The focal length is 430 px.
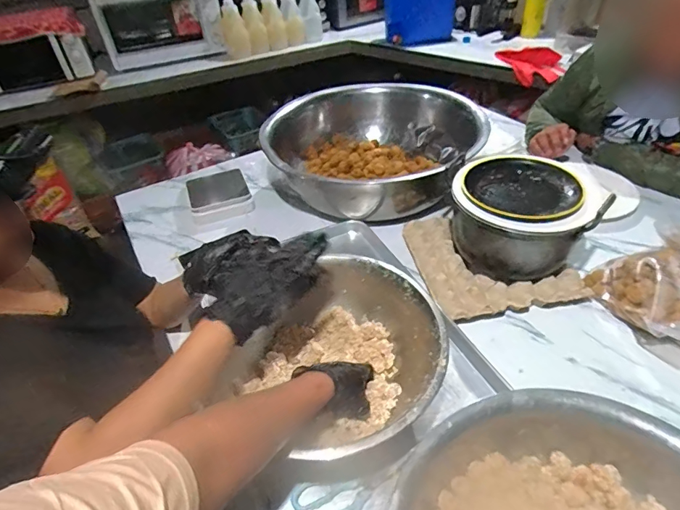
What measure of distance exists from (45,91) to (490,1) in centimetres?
224.3

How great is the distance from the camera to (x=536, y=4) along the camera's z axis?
2.17 meters

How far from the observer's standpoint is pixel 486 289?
807mm

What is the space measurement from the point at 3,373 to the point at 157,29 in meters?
2.47

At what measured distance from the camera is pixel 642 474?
1.717 ft

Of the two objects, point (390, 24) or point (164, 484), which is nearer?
point (164, 484)

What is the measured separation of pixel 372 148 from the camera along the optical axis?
1.27 m

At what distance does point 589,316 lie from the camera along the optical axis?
784mm

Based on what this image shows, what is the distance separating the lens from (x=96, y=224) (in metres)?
2.27

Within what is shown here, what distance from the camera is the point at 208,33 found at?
224.4cm

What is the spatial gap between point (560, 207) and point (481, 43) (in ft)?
6.03

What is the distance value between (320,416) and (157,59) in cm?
237.9

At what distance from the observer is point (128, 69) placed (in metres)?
2.25

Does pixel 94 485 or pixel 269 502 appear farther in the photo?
pixel 269 502

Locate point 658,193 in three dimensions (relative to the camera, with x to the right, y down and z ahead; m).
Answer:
(0.767, -0.148, 1.034)

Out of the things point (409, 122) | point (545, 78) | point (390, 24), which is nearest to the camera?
point (409, 122)

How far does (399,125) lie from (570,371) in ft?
2.82

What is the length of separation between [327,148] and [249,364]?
80.0cm

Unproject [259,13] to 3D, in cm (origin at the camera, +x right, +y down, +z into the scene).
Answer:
(-45.1, -136.0, 241.4)

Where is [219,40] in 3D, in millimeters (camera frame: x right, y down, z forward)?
(-656, -1169, 2334)

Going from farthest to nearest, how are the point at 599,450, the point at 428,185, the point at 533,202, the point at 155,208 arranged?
the point at 155,208
the point at 428,185
the point at 533,202
the point at 599,450

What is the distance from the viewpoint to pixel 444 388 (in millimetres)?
680
